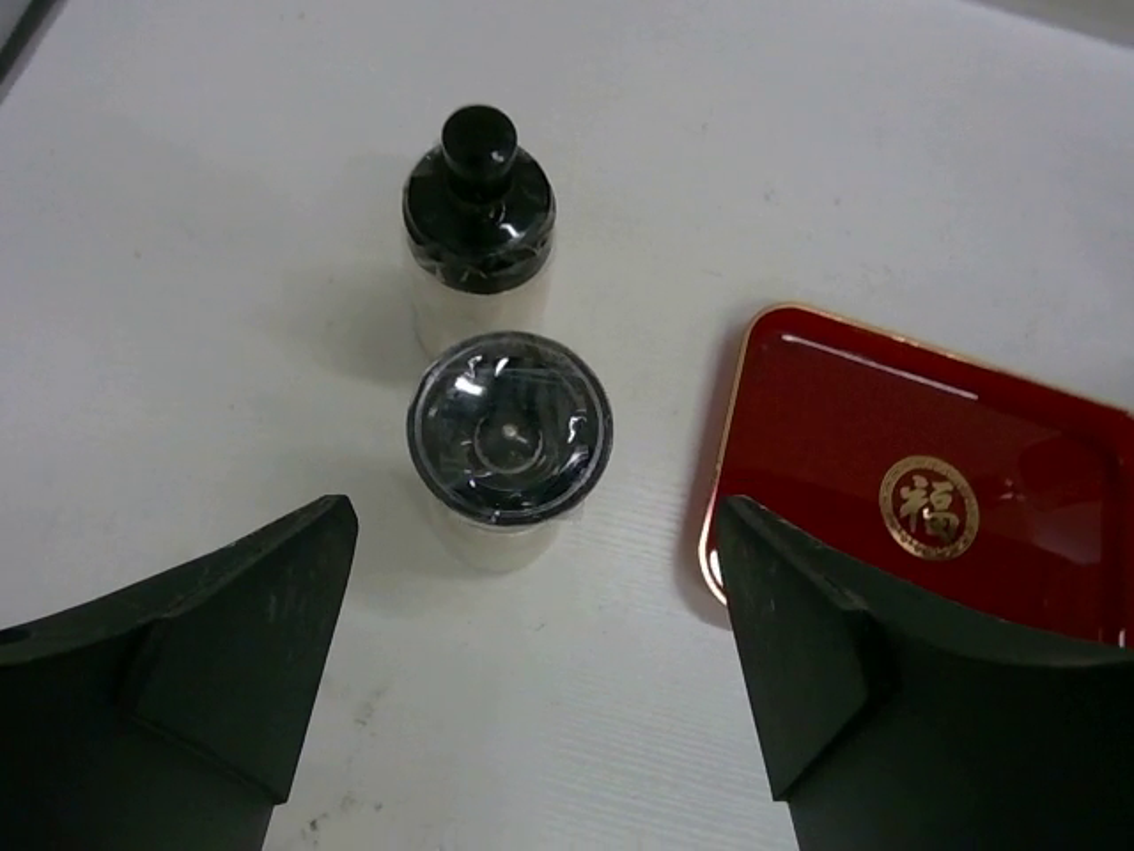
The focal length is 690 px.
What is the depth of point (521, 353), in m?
0.216
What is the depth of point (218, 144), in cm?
37.7
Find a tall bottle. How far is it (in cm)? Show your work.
Position in the image: (479, 199)
Endpoints: (409, 236), (553, 221)
Apparent size = sqrt((553 - 409)^2 + (236 - 221)^2) = 145 px
Actual size ≈ 5.4 cm
Distance from the camera = focal length * actual size / apparent size = 690 * 5.4 / 145 = 25.7 cm
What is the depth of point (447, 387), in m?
0.210
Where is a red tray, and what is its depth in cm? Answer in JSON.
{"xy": [975, 479], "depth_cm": 36.6}
